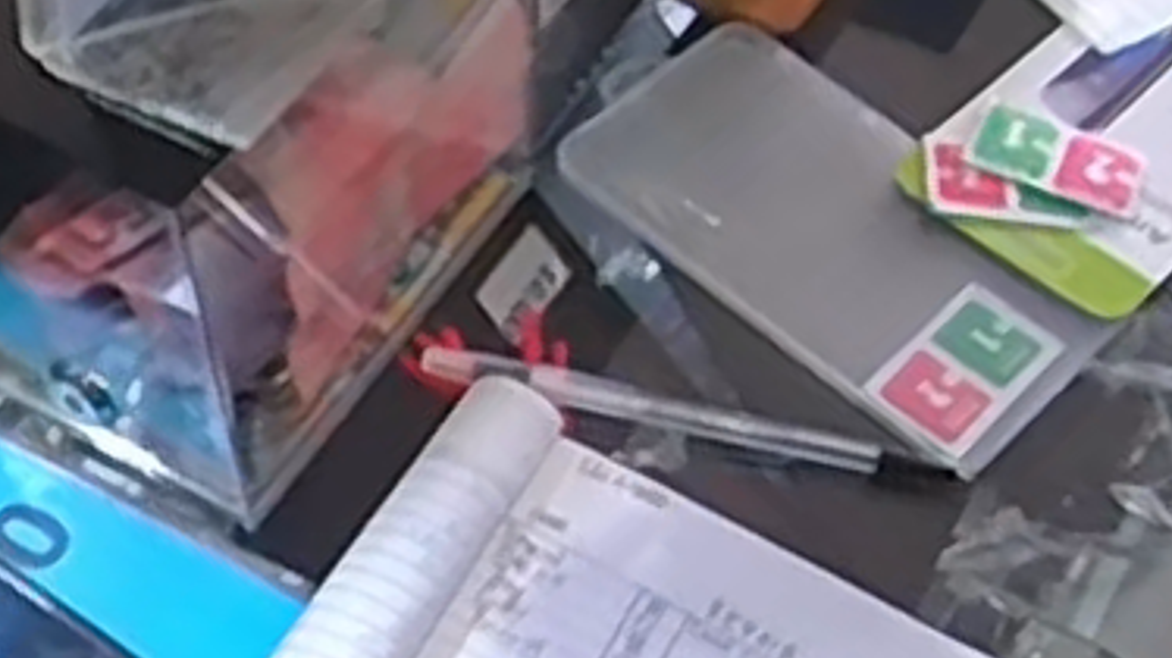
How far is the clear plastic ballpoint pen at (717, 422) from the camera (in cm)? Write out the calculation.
Edge pixels: (413, 360), (949, 473)
True size across the view ≈ 15.7 cm
Size in the image = sqrt((949 - 413)^2 + (473 - 360)^2) = 548 px
Focal length ≈ 1770 px
Depth = focal length * true size / size in the image = 1770 * 15.7 / 548 = 50.7 cm
